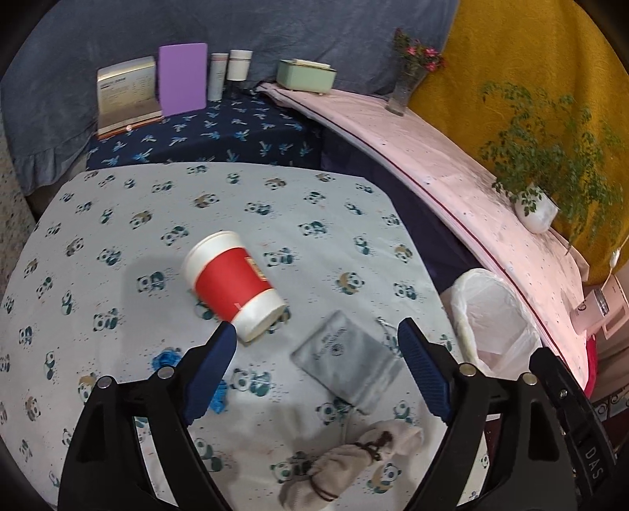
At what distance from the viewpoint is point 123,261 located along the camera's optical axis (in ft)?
0.73

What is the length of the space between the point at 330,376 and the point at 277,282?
0.12 metres

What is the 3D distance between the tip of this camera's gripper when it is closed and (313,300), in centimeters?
13.0

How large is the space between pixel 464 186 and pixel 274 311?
617mm

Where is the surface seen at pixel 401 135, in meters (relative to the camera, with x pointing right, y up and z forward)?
(0.277, 0.387, 0.681)

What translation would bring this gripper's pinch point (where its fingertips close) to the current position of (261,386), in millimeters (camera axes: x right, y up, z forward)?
(-48, -82, 58)

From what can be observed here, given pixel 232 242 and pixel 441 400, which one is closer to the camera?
pixel 441 400

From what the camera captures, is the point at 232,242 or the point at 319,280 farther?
the point at 319,280

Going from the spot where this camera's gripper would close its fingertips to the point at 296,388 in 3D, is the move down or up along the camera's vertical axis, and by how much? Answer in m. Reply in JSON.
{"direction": "down", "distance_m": 0.086}

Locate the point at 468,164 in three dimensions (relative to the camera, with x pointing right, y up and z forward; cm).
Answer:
(59.3, 35.0, 75.2)

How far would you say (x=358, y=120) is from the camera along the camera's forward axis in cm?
66.1

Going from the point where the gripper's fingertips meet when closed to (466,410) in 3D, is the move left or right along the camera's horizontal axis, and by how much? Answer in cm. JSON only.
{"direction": "right", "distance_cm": 4.4}

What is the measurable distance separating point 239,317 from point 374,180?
2.078 feet

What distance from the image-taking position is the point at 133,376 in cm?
15.4

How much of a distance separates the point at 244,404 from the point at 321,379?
0.07 meters

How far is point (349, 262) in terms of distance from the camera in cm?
30.8

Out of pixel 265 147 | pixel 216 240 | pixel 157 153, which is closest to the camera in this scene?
pixel 216 240

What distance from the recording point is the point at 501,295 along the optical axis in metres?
0.37

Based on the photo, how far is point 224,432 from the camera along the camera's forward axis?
15.3cm

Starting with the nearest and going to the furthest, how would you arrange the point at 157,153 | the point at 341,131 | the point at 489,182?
1. the point at 157,153
2. the point at 341,131
3. the point at 489,182

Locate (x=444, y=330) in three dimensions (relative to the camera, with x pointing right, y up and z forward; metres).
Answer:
(0.169, -0.099, 0.272)

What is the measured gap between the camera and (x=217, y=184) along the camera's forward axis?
0.35 m

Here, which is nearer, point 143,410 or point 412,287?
point 143,410

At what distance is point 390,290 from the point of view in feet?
0.97

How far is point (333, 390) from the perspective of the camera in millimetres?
199

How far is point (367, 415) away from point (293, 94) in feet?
2.80

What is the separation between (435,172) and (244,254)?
0.54 meters
